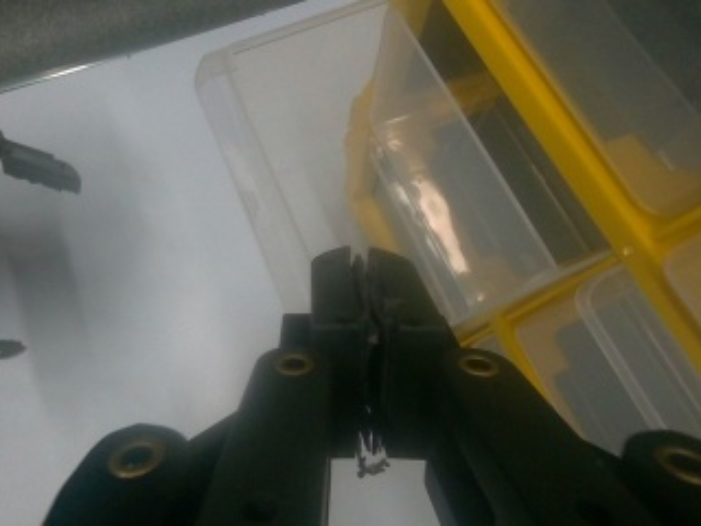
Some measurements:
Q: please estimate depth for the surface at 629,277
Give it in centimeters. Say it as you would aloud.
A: Fourteen centimetres.
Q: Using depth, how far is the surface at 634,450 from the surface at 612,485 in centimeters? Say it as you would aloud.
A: One centimetre.
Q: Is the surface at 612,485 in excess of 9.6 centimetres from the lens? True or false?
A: False.
